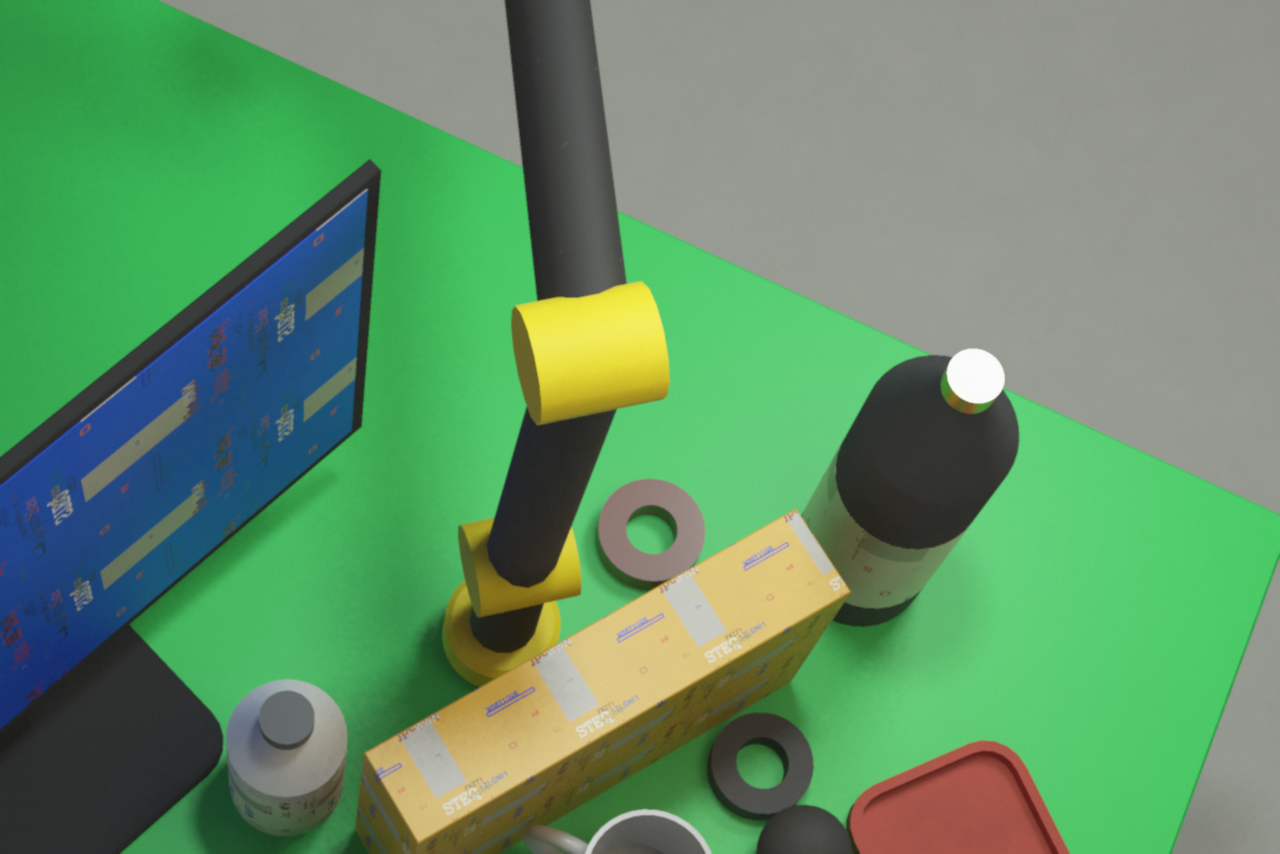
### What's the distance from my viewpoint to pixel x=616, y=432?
Pixel x=616, y=432 sits about 1.68 metres away.

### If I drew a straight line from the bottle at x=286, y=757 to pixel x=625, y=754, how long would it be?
The distance is about 0.20 metres.

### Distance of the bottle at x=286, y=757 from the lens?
Estimated at 1.45 metres.

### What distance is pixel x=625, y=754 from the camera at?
Around 1.52 metres.

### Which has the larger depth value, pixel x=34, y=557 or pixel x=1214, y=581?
Probably pixel x=1214, y=581.

